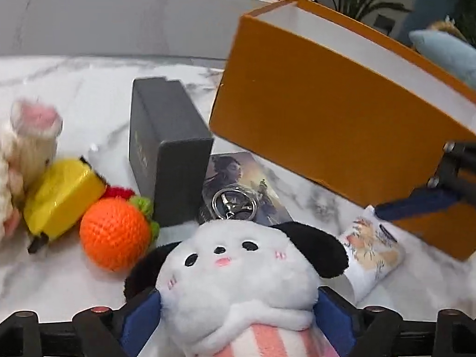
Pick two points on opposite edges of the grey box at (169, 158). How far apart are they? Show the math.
Actual size ≈ 9.7 cm
Edge pixels: (167, 226), (173, 80)
Size in the image = √((173 - 167)² + (226 - 80)²) = 146 px
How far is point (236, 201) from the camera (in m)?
0.234
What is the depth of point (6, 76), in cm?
30.6
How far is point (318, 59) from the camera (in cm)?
22.6
